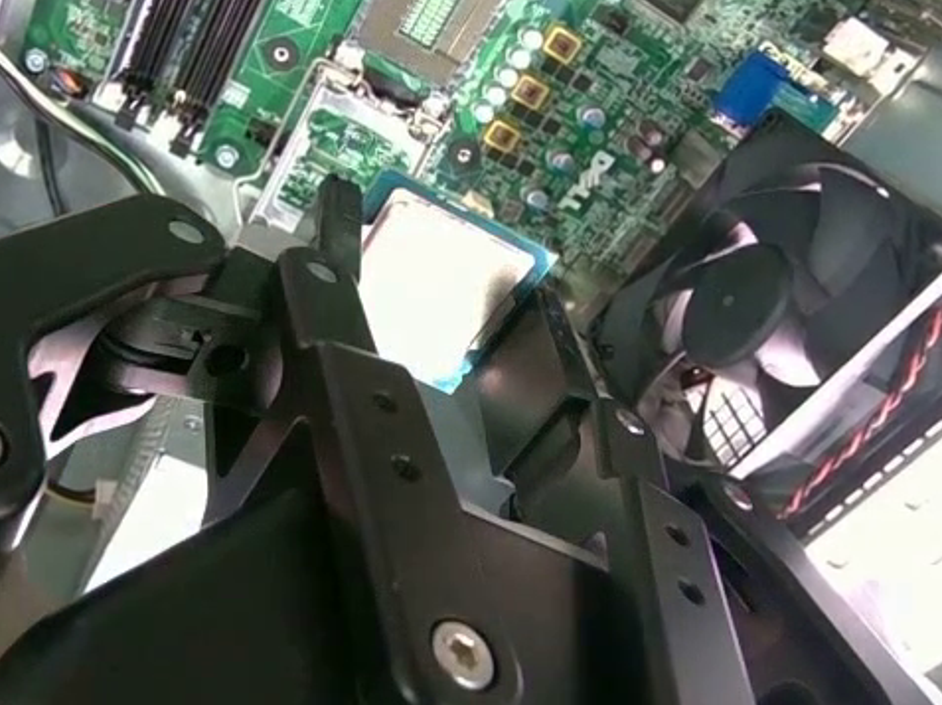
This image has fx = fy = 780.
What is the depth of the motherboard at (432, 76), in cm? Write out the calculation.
Physical span: about 28.4 cm
Edges: (38, 76), (903, 76)
Apparent span = 903 - 38 = 865 px
Depth = focal length * physical span / apparent span = 780 * 28.4 / 865 = 25.6 cm
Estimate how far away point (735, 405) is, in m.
0.206
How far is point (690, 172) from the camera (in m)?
0.280
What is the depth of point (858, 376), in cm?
16.8
